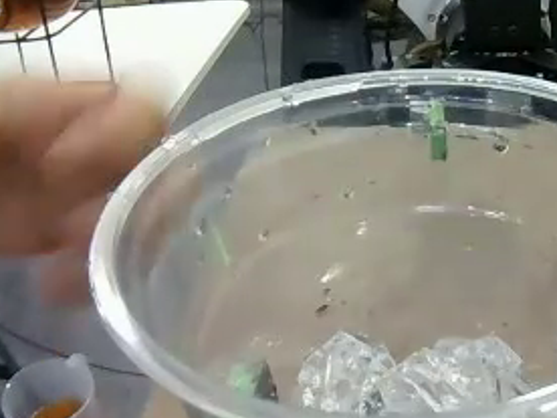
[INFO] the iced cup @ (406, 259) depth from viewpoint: 6.9 inches
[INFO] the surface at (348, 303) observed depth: 6.9 inches
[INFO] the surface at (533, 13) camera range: 16.9 inches
